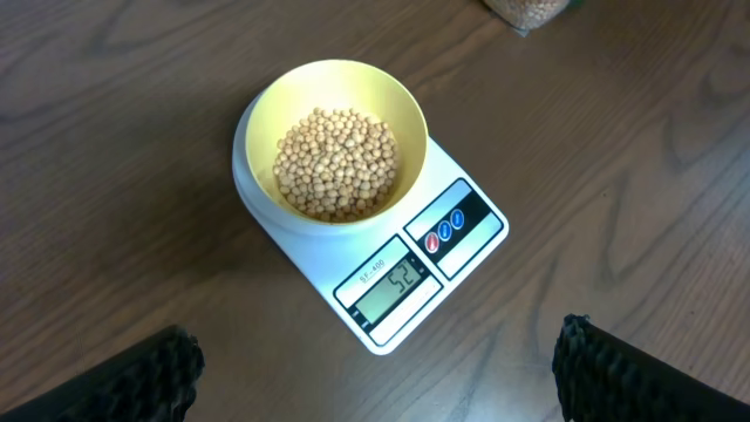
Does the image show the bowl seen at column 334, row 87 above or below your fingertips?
Above.
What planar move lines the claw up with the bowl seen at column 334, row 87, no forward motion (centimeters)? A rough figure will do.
Left by 3 centimetres and up by 3 centimetres.
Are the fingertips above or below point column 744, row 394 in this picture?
Above.
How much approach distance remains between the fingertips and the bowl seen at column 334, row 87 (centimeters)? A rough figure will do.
Approximately 22 centimetres.
